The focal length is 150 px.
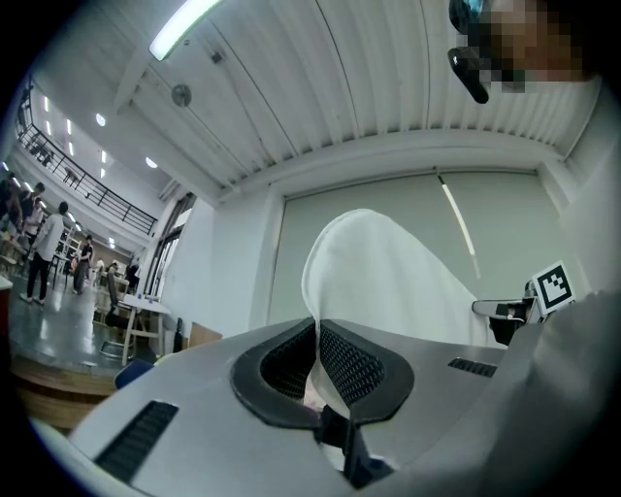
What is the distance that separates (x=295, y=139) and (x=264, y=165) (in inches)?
20.36

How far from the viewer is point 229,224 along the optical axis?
1626mm

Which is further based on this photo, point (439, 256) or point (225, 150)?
point (225, 150)

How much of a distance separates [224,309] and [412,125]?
8.060ft

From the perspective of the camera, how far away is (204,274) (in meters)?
1.46

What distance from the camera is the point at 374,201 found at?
122.7 centimetres

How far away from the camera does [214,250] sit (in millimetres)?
1538

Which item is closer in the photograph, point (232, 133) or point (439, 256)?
point (439, 256)

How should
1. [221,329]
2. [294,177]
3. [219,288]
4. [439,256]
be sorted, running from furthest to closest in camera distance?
[294,177]
[219,288]
[221,329]
[439,256]

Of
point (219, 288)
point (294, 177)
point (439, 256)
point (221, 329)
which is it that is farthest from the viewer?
point (294, 177)

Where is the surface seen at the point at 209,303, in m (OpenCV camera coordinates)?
(-1.062, 0.586, 1.252)

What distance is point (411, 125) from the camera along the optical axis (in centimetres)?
100.1

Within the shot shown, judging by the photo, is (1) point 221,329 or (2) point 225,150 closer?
(1) point 221,329

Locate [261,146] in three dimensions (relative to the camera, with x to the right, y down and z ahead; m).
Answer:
(-0.554, -1.065, 1.338)

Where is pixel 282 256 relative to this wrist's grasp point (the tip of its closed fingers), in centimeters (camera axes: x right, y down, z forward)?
(-29.8, 4.9, 125.4)

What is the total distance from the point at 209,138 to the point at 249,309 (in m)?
1.78

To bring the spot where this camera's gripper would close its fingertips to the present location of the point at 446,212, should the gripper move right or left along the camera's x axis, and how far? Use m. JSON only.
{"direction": "right", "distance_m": 1.075}

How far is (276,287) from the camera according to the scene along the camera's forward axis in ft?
4.13

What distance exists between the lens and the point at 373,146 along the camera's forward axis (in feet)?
3.72

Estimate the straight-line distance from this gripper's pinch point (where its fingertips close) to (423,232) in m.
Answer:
1.20

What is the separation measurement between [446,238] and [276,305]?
4.823ft

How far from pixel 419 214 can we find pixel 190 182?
8.234ft

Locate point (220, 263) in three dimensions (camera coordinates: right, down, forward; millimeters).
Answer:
(-989, 189, 1406)

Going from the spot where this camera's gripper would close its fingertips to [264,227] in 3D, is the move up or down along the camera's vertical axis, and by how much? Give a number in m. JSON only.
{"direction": "up", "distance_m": 0.227}

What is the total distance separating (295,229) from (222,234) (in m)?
0.93

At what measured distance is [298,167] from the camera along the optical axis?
1404 millimetres

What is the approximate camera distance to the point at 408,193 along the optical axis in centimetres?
112.6
